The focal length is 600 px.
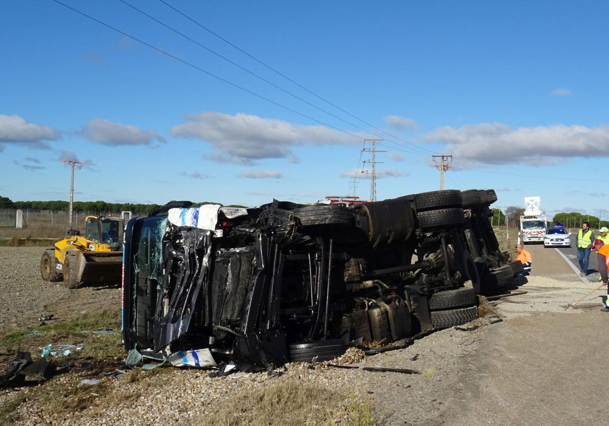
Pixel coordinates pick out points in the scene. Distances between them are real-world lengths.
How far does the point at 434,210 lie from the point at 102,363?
5316 millimetres

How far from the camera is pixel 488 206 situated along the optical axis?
13.5 meters

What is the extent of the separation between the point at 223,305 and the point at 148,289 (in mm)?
1386

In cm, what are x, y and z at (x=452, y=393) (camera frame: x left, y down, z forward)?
(-143, 174, 582)

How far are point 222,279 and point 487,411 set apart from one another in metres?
3.48

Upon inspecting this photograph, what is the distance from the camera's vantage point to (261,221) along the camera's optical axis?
295 inches

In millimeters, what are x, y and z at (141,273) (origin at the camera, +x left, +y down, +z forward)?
(2229, 831, 8281)

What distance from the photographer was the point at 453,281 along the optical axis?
31.9ft

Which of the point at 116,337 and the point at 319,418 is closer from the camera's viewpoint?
the point at 319,418

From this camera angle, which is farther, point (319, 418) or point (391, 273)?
point (391, 273)

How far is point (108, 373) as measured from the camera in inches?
300

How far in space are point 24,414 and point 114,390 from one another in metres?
0.96

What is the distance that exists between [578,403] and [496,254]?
860 cm

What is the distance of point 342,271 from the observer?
8.42 metres

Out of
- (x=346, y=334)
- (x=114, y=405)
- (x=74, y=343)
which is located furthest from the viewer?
(x=74, y=343)

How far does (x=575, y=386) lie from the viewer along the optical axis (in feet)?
19.6

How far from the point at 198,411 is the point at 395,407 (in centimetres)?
187

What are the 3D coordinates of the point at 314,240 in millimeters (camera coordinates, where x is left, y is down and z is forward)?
(-134, 350, 7781)

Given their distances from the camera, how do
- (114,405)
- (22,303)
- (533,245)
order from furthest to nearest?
(533,245)
(22,303)
(114,405)

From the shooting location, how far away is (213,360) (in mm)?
7215

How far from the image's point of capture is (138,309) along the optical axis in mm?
8320

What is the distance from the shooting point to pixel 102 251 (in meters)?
18.3

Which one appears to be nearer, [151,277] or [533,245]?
[151,277]
